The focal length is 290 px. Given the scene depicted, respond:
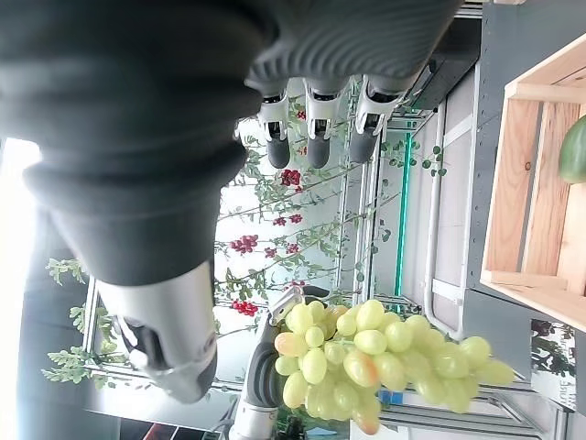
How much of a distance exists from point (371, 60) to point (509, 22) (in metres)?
0.940

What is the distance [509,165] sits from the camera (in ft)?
1.440

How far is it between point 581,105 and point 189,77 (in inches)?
23.48

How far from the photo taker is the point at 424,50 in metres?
0.079

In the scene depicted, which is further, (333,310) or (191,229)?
(333,310)

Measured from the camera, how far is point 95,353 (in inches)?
43.13

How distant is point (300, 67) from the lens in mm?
80

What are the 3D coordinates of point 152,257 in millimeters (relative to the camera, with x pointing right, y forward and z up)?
(-28, 63, -5)

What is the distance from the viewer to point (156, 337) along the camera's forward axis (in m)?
0.072

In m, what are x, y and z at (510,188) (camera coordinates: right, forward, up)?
(0.348, 0.438, 0.070)

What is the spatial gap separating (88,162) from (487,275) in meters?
0.531

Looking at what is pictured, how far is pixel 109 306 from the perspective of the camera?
2.74 inches

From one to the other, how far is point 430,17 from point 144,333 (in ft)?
0.336

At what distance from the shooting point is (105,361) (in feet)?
3.583

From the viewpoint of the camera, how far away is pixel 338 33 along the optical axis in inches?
2.72

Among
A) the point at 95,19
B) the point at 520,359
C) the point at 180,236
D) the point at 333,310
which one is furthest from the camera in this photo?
the point at 520,359

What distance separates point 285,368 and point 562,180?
0.475 m

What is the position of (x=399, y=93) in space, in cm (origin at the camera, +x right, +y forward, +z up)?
(5.1, 12.4, 6.0)

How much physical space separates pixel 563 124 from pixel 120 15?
593 mm

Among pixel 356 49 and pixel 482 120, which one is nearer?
pixel 356 49

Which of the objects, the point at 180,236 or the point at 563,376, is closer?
the point at 180,236

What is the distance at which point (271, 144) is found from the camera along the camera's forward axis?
7.38 inches

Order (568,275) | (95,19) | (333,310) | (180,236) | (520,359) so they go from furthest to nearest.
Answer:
1. (520,359)
2. (568,275)
3. (333,310)
4. (180,236)
5. (95,19)
